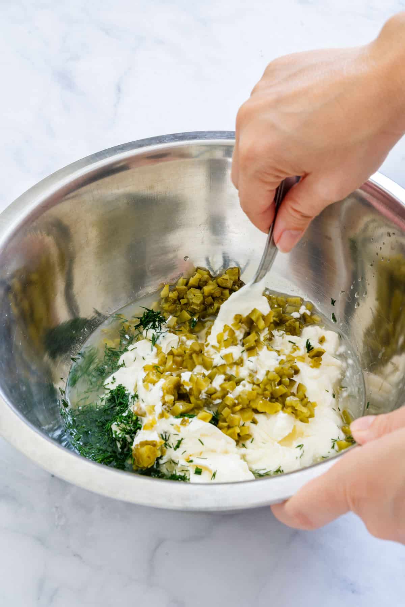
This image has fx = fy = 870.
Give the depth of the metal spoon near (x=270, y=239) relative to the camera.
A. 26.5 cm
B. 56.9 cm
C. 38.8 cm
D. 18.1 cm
B
